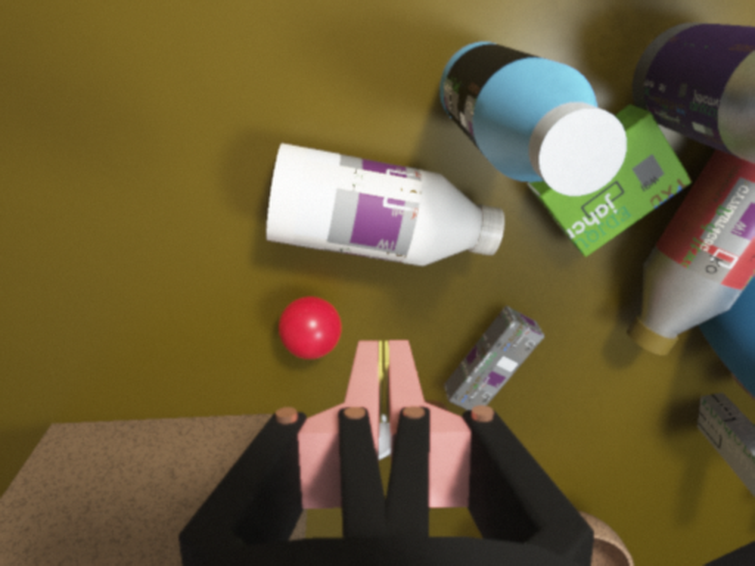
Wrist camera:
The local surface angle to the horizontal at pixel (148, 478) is 90 degrees.
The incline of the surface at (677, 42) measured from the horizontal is 90 degrees.
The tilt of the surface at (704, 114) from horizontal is 90 degrees.
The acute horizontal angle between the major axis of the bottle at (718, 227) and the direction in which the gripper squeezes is 69 degrees.
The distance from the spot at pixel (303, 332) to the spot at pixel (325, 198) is 9.8 cm.
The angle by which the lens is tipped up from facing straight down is 28 degrees.
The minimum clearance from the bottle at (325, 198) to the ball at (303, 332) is 4.4 cm.
